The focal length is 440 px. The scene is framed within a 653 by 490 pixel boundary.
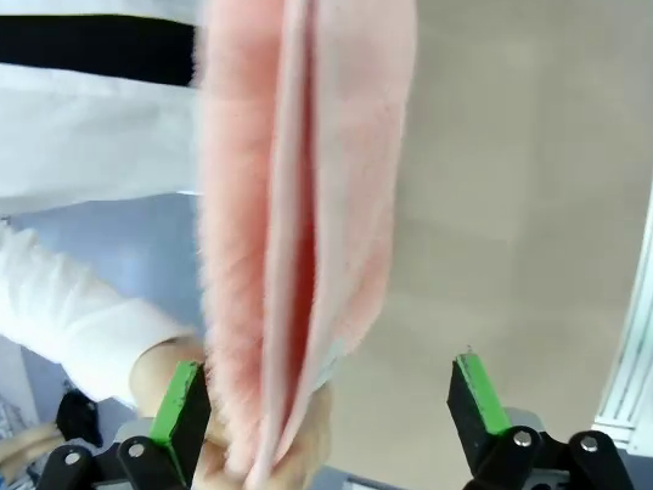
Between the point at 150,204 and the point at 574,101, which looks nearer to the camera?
the point at 574,101

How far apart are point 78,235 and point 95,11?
207.7 cm

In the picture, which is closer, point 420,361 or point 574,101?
point 574,101

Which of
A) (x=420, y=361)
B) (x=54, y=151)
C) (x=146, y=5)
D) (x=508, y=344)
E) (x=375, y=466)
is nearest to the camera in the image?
(x=54, y=151)

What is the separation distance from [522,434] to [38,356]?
343.5 cm

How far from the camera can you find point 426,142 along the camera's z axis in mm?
537

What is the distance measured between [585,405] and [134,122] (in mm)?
711

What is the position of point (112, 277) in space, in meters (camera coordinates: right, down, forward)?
(-1.111, 0.169, 2.099)

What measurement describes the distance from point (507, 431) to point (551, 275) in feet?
1.545

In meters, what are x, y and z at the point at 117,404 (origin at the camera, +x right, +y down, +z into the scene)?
(-1.253, 0.950, 2.312)

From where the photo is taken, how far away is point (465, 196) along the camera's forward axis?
0.530 m

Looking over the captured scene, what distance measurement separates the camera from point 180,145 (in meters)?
0.591

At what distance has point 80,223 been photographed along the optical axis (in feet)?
6.999

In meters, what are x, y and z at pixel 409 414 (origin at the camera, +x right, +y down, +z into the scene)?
(0.124, 0.254, 0.620)

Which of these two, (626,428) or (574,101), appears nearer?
(574,101)

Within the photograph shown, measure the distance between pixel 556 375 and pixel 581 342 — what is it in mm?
58

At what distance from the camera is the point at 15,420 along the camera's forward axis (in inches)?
122.15

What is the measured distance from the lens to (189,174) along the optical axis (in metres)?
0.632

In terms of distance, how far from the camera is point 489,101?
0.494 meters

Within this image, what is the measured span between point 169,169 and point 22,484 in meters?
3.337

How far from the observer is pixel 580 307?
49.6 centimetres

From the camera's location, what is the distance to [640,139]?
427 mm

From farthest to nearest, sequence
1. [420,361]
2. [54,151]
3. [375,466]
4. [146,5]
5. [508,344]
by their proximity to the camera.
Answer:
1. [375,466]
2. [420,361]
3. [508,344]
4. [146,5]
5. [54,151]
